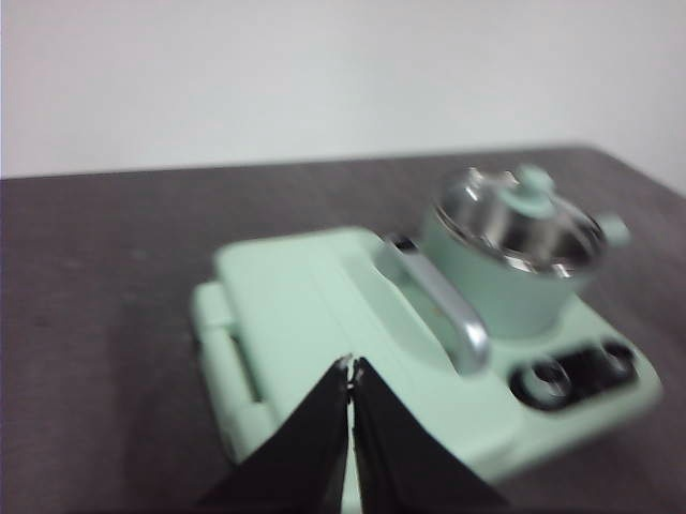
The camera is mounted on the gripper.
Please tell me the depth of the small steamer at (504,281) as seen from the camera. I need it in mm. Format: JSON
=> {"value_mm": 398}
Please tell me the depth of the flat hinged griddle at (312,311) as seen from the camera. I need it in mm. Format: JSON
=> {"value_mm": 387}
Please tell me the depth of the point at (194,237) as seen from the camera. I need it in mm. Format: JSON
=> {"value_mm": 579}
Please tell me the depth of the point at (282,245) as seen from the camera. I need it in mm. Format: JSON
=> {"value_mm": 450}
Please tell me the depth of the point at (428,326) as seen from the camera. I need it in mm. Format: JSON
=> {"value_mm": 387}
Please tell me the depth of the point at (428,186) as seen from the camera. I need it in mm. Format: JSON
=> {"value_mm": 781}
